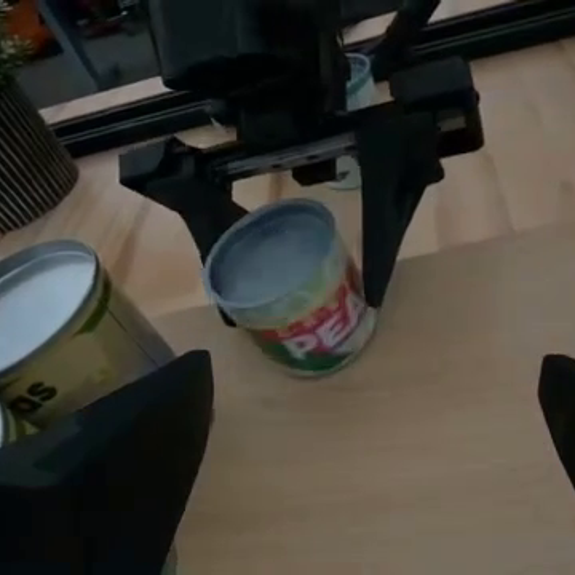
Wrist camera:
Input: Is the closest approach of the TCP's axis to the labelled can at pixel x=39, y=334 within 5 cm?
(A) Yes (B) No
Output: (B) No
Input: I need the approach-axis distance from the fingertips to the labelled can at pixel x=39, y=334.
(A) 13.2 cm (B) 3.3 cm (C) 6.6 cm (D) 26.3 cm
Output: (C) 6.6 cm
